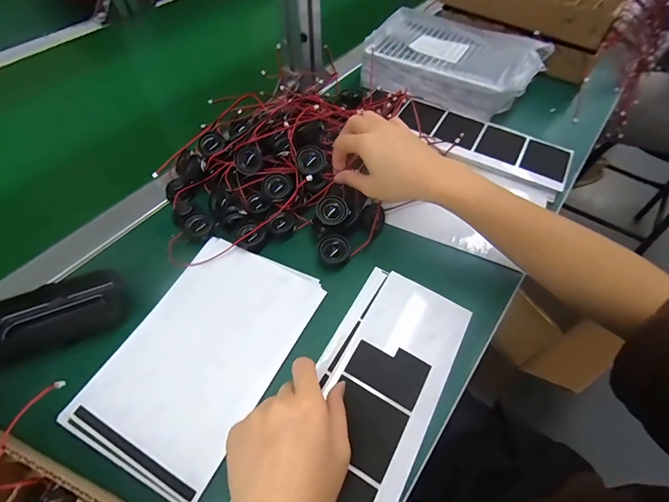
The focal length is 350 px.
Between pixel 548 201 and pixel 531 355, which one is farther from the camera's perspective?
pixel 531 355

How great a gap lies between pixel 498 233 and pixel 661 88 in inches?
36.48

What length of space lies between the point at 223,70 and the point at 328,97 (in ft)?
1.675

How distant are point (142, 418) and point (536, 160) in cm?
50.2

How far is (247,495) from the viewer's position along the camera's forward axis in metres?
0.185

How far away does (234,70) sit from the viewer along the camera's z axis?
2.880 feet

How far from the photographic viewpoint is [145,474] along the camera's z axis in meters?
0.237

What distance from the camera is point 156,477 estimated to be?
0.237 metres

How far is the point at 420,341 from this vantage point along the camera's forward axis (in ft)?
0.971

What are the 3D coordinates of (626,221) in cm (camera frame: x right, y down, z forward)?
(119.0, -12.2, 141.4)

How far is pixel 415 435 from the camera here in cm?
25.6

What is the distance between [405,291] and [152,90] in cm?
82.4

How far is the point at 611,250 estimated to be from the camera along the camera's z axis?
270 mm

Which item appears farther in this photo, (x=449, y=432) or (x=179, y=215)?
(x=449, y=432)

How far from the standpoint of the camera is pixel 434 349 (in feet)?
0.958

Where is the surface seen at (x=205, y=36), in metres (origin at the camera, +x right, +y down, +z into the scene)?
(-0.302, -0.500, 0.811)

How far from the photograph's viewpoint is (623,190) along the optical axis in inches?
51.70

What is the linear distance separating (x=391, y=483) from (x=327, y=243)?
20.2 centimetres

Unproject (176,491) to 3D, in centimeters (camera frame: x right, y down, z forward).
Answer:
(-10.6, 16.1, 23.2)

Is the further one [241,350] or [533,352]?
[533,352]

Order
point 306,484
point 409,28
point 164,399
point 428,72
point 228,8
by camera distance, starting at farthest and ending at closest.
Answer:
point 228,8 > point 409,28 > point 428,72 > point 164,399 > point 306,484

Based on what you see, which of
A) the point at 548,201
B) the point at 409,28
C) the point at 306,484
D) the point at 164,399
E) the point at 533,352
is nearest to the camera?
the point at 306,484

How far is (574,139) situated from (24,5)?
3.286 ft
